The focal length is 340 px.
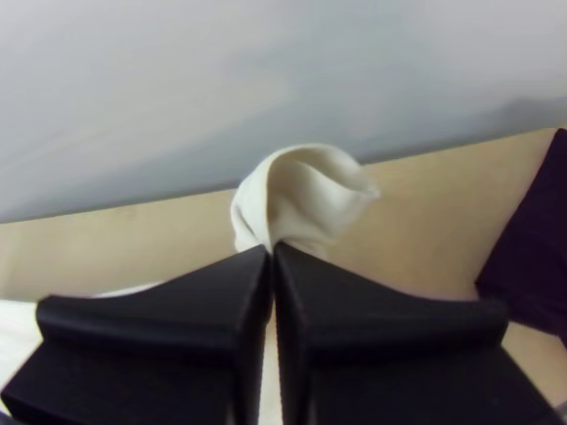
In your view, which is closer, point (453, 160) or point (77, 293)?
point (453, 160)

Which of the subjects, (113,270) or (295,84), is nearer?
(295,84)

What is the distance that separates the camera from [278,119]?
0.325 meters

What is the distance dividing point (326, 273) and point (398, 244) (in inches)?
8.42

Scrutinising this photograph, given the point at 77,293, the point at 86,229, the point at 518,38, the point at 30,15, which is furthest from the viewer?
the point at 86,229

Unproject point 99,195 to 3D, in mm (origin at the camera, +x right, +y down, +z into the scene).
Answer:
(-265, -17, 434)

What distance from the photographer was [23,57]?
21.9 cm

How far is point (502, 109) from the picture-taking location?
320mm

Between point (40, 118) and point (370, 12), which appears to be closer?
point (370, 12)

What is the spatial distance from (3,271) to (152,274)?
369 millimetres

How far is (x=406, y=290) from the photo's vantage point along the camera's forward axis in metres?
0.254

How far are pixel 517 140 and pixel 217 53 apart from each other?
0.957 feet

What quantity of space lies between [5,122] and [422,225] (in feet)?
1.527

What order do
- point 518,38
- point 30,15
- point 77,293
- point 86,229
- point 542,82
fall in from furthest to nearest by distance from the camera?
point 86,229, point 77,293, point 542,82, point 518,38, point 30,15

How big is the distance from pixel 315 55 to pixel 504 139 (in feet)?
0.658

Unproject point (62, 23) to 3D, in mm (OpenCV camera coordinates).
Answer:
(-185, -149, 200)

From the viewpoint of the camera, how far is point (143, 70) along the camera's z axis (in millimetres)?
259

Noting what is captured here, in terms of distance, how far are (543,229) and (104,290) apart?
0.429 meters

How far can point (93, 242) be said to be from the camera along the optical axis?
1.266 ft

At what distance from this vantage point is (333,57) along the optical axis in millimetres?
261

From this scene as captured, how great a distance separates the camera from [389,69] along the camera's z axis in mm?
274

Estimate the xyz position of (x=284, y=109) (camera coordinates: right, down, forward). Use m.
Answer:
(0.002, -0.099, 0.314)

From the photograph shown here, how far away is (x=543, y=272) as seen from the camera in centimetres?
18.3
